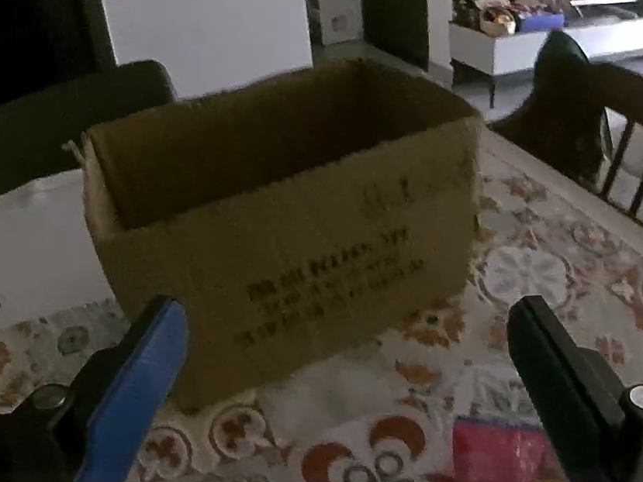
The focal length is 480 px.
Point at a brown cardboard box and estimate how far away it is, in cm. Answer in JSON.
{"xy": [306, 208], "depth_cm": 23.9}
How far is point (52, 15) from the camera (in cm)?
118.5
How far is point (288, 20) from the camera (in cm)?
139.7
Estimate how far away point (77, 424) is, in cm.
6.5
